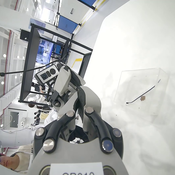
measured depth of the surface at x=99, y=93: 377 mm.
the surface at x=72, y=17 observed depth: 2586 mm.
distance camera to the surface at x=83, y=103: 96 mm.
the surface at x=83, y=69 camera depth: 1055 mm.
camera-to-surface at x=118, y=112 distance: 267 mm.
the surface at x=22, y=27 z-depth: 2088 mm.
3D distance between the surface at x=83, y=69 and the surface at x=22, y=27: 2706 mm.
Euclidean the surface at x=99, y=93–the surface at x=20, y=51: 4770 mm.
